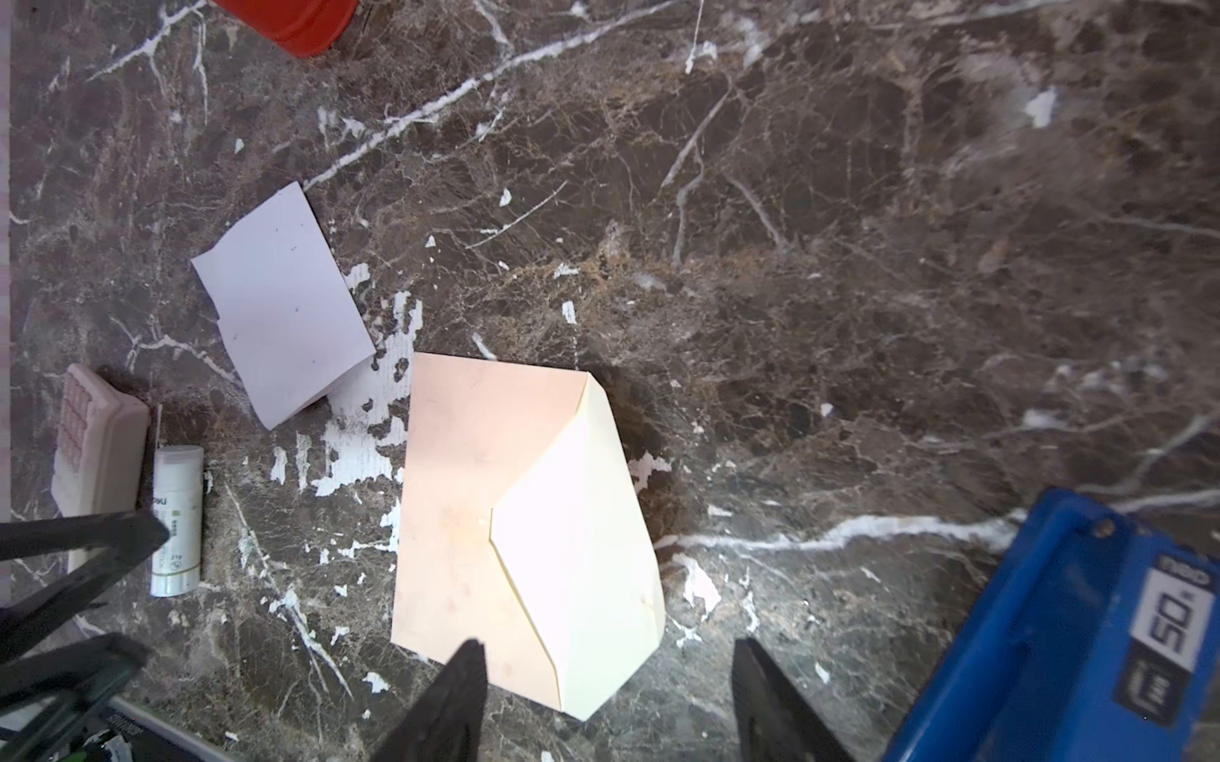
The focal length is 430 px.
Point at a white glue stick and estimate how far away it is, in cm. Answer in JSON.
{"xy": [175, 461], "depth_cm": 30.0}
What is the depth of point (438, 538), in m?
0.240
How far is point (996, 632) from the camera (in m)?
0.146
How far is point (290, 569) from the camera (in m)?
0.286
